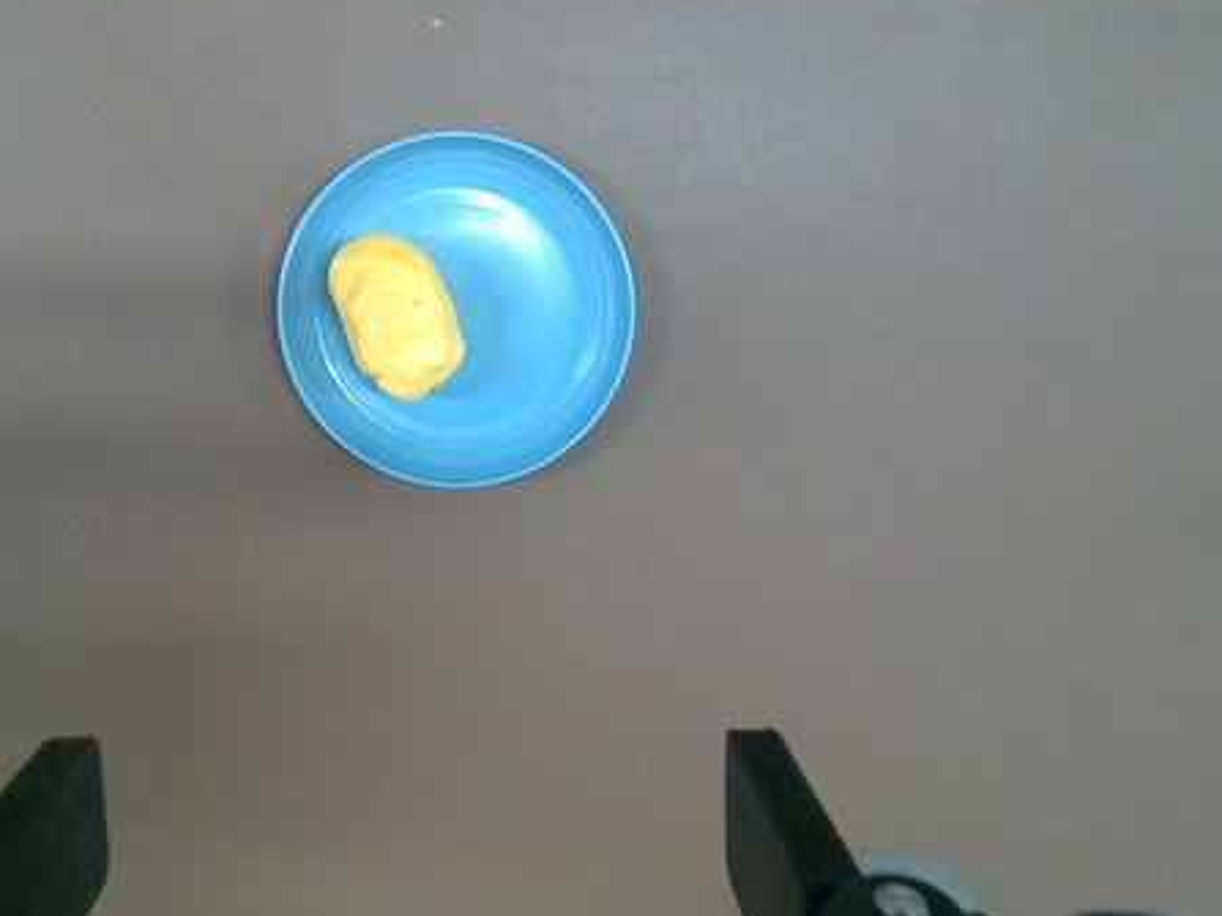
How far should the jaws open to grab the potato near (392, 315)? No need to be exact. approx. 6 centimeters
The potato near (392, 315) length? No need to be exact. approx. 9 centimeters
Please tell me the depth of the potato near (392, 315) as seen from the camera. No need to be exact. approx. 55 centimeters
